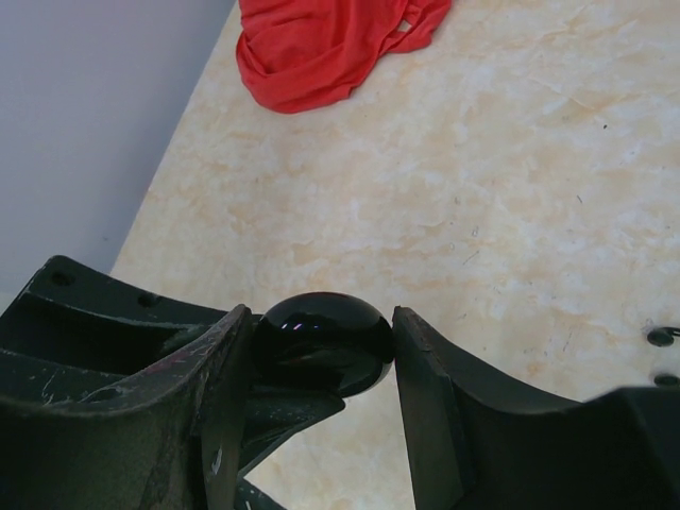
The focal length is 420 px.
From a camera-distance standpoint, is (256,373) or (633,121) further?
(633,121)

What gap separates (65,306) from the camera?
154mm

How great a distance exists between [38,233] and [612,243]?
0.698m

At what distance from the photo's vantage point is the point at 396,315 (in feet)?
0.439

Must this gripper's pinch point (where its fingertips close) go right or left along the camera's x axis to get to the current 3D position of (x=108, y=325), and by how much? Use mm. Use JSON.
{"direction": "left", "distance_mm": 85}

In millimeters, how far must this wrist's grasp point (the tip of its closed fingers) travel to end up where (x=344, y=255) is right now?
303

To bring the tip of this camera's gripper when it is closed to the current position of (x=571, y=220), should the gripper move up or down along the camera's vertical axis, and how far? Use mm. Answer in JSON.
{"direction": "up", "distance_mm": 53}

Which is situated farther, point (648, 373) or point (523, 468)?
point (648, 373)

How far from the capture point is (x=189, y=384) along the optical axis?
0.079 metres

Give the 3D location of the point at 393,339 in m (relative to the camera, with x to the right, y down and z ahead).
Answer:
(0.018, 0.027, 0.137)

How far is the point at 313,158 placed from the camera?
0.511 metres

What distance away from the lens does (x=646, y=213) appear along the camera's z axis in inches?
13.12

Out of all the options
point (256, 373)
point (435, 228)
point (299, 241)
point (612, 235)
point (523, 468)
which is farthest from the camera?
point (299, 241)

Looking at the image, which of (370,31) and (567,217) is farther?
(370,31)

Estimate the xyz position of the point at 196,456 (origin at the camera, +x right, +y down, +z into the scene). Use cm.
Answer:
(-2.5, 3.5, 7.3)

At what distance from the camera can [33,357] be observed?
0.488 feet

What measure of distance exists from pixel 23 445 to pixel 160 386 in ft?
0.139

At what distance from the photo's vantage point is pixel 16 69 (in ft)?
1.715

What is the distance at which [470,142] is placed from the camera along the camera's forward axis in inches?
16.62

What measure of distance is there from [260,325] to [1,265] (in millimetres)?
607

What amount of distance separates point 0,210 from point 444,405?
666mm

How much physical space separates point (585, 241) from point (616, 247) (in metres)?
0.022

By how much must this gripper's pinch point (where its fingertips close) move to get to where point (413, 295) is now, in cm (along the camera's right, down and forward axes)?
(7.5, 1.6, 25.3)

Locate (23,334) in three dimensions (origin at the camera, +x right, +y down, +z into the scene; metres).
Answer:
(-0.116, 0.028, 0.151)

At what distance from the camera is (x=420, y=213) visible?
42.4 cm

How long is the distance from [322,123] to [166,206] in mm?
269

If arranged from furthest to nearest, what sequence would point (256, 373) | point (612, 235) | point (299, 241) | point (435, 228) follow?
point (299, 241), point (435, 228), point (612, 235), point (256, 373)
